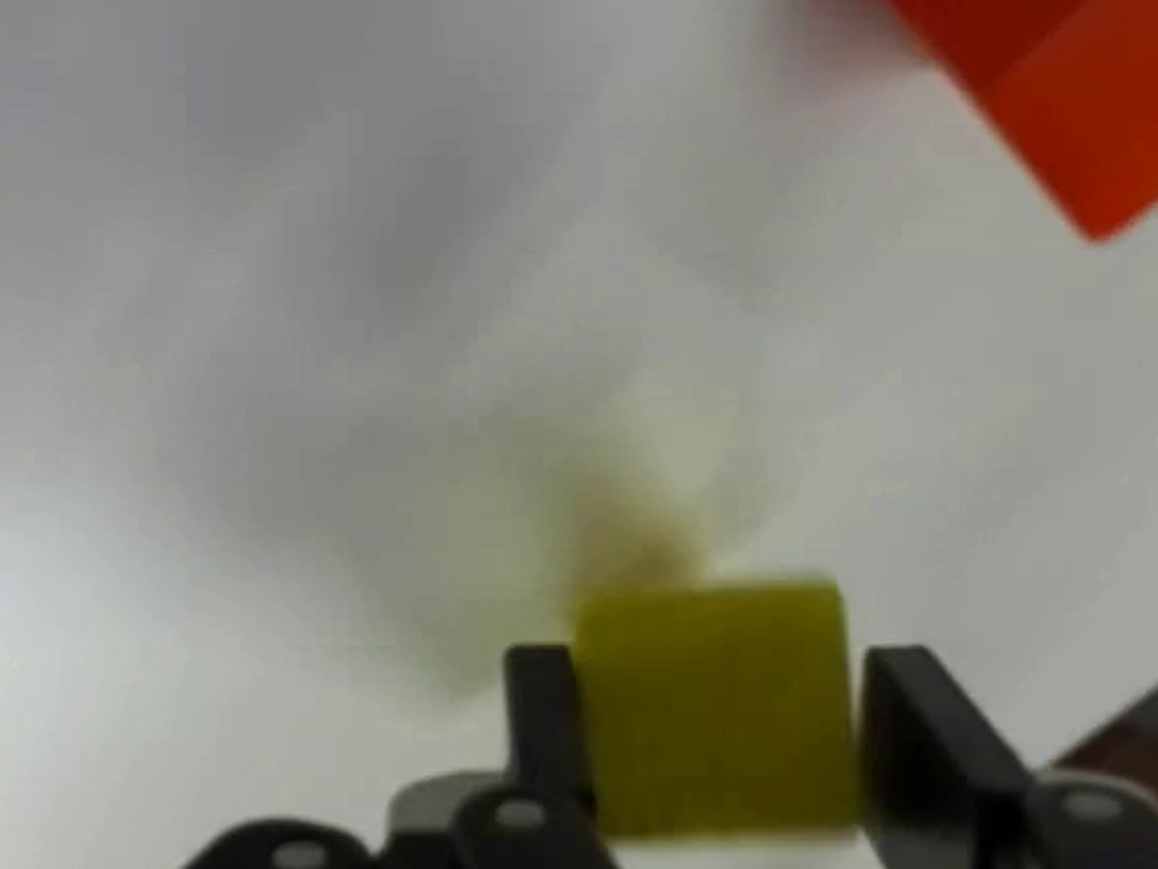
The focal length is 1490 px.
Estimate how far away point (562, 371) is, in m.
0.167
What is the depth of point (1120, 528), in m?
0.251
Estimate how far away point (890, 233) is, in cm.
16.8
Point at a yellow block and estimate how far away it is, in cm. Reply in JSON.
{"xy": [713, 666], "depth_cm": 17.0}
